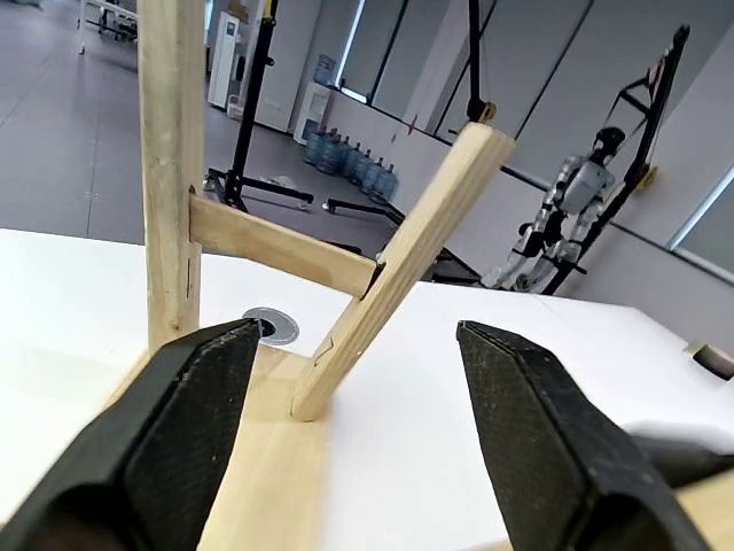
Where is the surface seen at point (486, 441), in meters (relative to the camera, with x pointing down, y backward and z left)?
(0.034, -0.083, -0.029)

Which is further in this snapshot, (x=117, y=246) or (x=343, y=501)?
(x=117, y=246)

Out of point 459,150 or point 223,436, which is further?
point 459,150

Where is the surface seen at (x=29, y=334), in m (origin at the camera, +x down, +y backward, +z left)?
(0.023, -0.238, 0.232)

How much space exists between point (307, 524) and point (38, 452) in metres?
0.15

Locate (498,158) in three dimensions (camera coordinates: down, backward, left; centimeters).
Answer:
(-7.3, -18.0, -6.8)

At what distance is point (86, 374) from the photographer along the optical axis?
233mm

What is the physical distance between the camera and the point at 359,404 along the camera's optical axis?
1.016 feet

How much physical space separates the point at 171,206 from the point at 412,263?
0.13m

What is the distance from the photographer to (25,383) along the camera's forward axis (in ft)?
0.69

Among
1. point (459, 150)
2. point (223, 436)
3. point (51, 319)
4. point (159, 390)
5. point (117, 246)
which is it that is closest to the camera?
point (159, 390)

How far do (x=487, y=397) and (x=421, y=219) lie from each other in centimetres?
13.8

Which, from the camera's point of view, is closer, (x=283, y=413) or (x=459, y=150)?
(x=459, y=150)

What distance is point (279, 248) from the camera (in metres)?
0.20

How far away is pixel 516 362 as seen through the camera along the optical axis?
0.07 meters

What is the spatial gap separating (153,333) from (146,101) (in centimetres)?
12.1

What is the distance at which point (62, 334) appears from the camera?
9.82 inches

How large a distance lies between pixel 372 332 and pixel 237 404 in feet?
0.45

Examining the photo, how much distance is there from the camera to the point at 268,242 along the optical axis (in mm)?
195

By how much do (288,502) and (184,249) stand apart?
152mm

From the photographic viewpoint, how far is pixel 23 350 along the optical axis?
0.746 feet

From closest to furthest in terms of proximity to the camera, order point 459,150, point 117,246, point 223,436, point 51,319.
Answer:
point 223,436 → point 459,150 → point 51,319 → point 117,246

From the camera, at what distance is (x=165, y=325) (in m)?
0.20
